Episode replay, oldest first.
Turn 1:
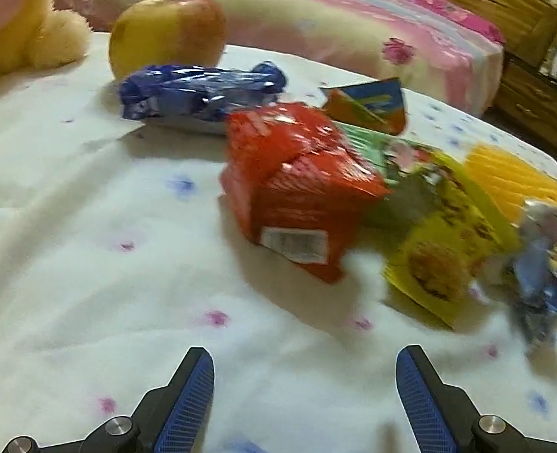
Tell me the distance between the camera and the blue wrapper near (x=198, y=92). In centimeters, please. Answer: approximately 20.0cm
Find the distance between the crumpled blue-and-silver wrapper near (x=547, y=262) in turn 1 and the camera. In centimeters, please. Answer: approximately 15.0cm
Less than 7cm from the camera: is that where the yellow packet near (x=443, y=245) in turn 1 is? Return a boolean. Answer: false
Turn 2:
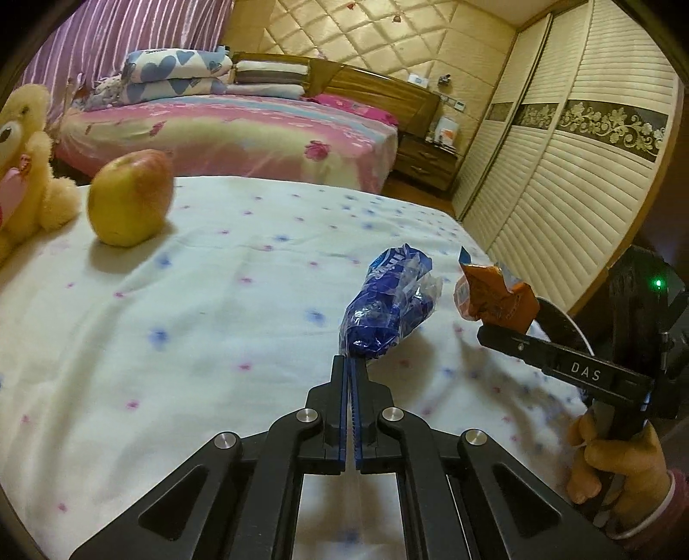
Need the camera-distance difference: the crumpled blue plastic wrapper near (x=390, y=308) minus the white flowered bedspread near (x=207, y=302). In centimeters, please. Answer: approximately -4.2cm
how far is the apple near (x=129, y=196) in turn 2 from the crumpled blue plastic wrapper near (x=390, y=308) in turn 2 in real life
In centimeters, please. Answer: approximately 20.8cm
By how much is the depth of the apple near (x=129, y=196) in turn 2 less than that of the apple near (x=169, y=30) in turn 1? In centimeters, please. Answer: 7.9cm
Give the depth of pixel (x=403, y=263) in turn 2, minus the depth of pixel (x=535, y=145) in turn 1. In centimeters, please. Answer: -172.4cm
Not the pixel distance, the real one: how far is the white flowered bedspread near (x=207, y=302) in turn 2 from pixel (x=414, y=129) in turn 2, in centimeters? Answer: approximately 245.5cm
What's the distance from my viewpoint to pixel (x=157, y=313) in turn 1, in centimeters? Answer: approximately 13.9cm
